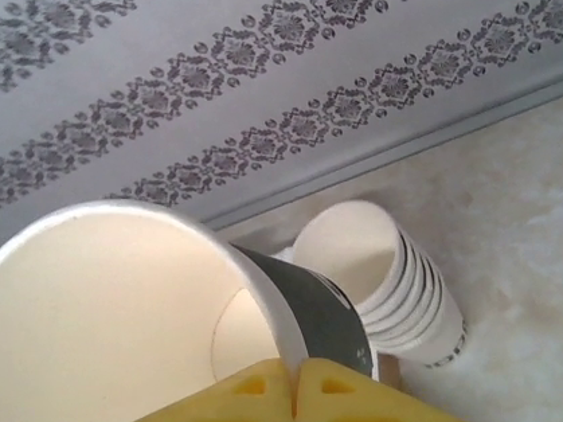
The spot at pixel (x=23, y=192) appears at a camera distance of 735 millimetres.
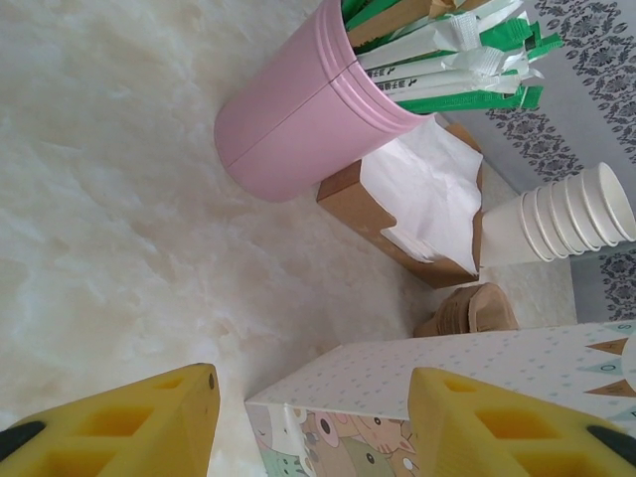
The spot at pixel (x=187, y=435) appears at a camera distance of 74 millimetres.
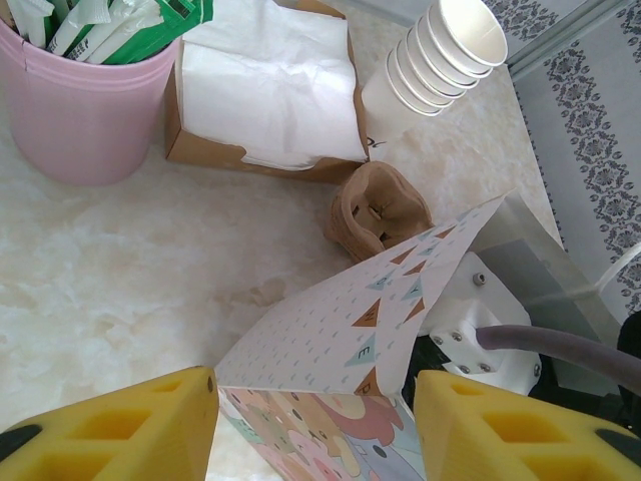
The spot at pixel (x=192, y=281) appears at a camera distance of 359 millimetres.
